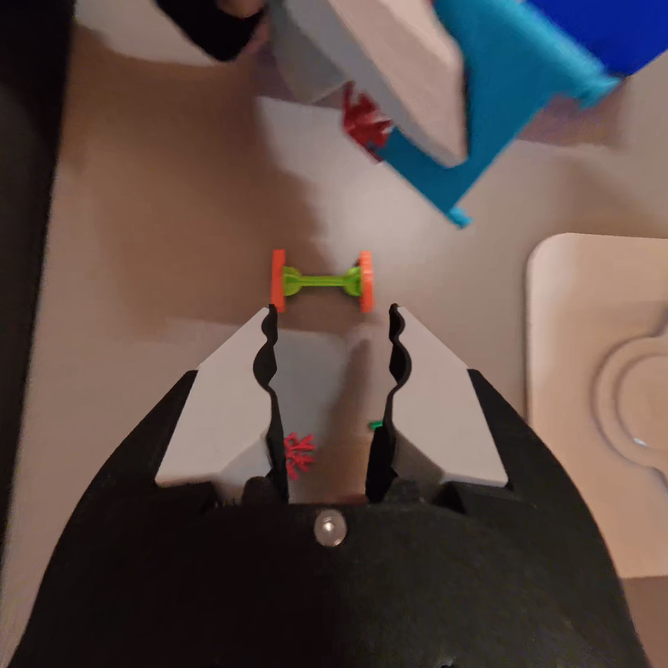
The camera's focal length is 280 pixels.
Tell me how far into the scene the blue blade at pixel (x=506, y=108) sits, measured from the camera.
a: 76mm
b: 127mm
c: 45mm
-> a
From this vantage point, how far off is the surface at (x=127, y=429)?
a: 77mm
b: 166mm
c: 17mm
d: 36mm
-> b
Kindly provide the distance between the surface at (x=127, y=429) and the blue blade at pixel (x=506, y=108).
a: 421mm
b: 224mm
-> b
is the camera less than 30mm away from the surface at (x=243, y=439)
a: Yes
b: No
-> b
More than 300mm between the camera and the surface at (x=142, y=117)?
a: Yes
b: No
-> b
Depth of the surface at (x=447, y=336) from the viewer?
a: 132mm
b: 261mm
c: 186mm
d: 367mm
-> c
